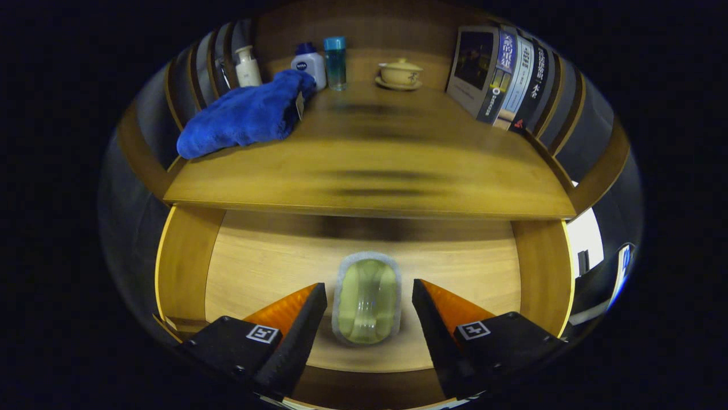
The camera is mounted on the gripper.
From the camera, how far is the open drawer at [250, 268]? 224 mm.
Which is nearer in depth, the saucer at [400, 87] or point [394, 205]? Point [394, 205].
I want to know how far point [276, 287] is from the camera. 212 mm.
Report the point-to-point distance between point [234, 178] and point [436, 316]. 213 mm.
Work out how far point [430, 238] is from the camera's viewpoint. 255 mm.
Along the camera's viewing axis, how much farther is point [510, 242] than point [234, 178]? 88 mm.
